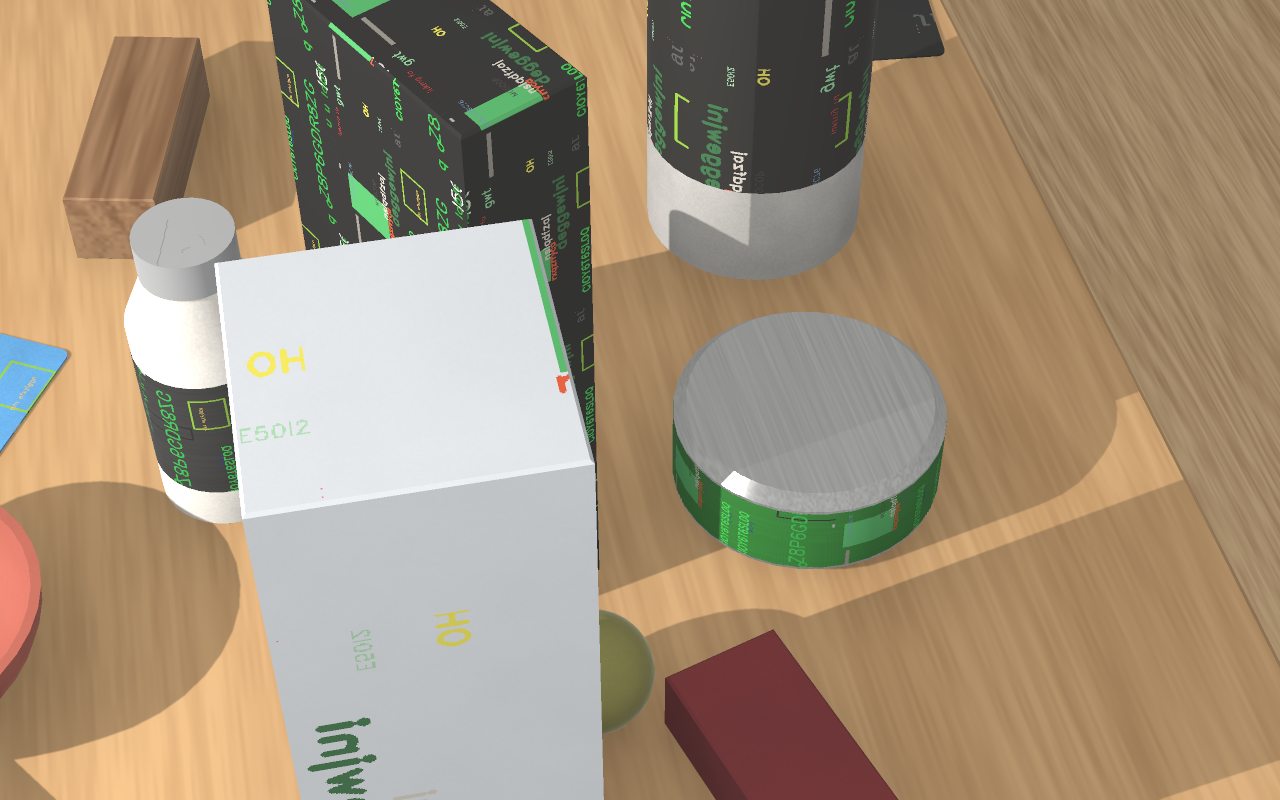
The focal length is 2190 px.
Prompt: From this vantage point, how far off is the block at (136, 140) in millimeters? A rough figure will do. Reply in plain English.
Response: It's about 774 millimetres away.

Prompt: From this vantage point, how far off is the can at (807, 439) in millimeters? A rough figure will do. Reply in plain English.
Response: It's about 667 millimetres away.

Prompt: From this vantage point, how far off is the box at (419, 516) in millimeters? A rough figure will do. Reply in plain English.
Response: It's about 432 millimetres away.

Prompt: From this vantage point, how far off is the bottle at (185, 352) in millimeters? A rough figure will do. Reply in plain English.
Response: It's about 637 millimetres away.

